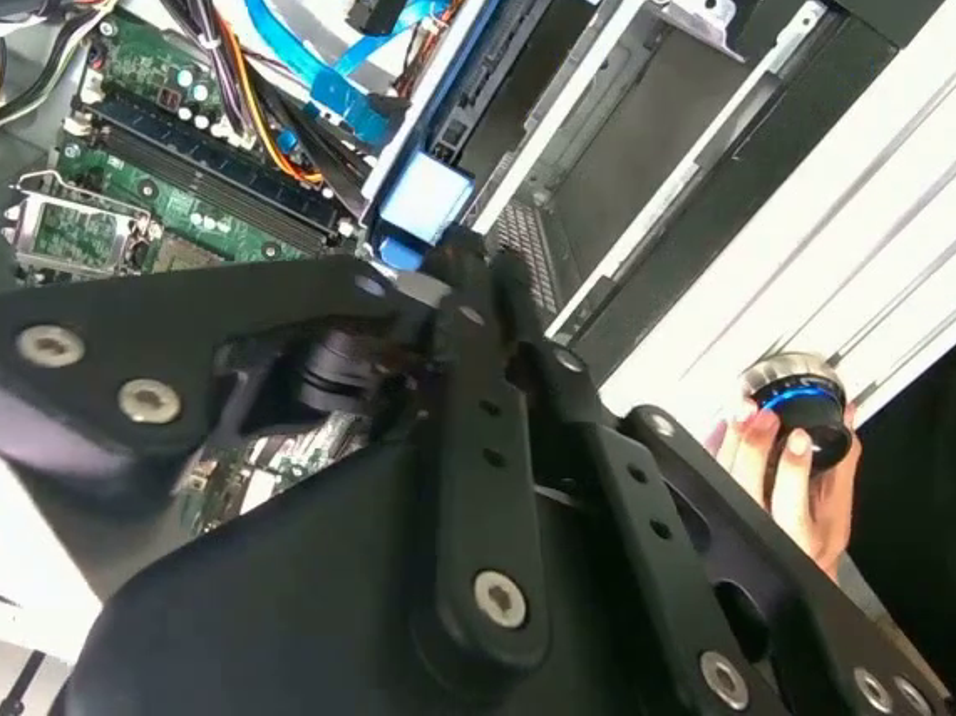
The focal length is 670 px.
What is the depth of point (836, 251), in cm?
39.9
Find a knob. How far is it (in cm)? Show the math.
Position in the image: (796, 390)
Edges: (768, 359), (849, 447)
Apparent span = √((849 − 768)² + (447 − 359)²) = 120 px
Real span ≈ 7.1 cm
Depth = focal length × real span ÷ apparent span = 670 × 7.1 ÷ 120 = 39.6 cm
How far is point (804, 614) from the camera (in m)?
0.09
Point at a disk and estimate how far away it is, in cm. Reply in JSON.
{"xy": [422, 198], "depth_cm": 22.0}
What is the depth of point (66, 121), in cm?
33.6
